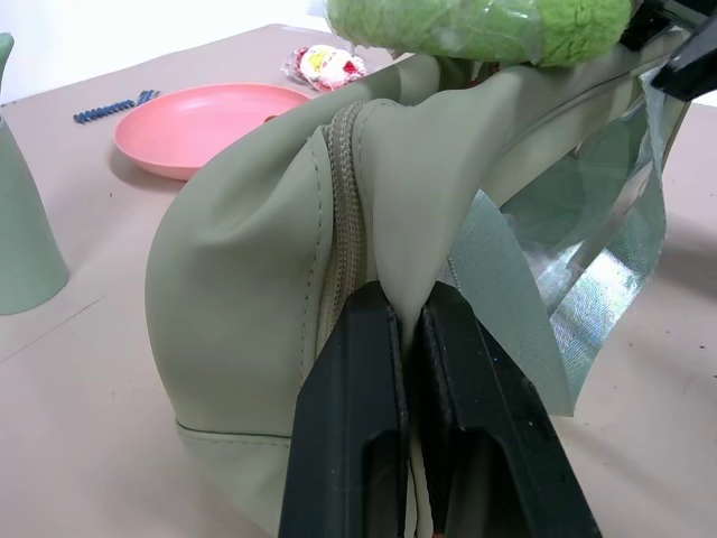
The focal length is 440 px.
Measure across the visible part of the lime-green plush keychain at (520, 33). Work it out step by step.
Actual size ≈ 7.7 cm
Opposite edges: (336, 33), (621, 33)
Apparent size = 621 − 336 = 285 px
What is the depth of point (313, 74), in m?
0.55
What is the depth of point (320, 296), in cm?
10.4
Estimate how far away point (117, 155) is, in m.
0.43
